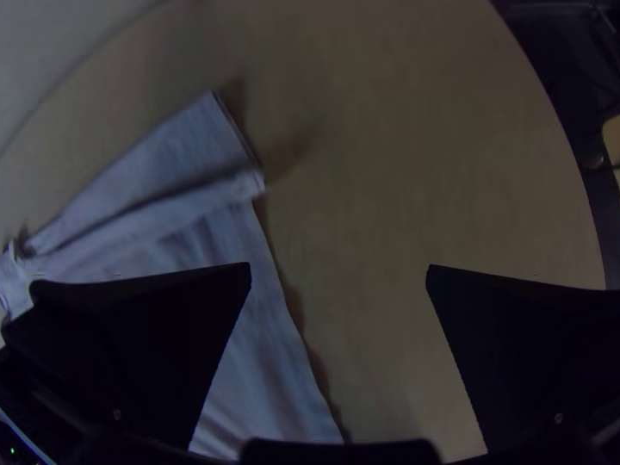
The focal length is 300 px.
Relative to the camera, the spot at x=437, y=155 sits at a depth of 9 inches.
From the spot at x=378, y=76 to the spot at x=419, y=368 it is 10 inches.
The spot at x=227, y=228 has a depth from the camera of 10 inches.
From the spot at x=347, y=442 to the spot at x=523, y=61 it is 16 inches.
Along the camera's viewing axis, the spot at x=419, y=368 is 9 inches out.
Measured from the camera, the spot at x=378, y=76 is 9 inches away.
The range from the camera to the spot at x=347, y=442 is 9 inches.
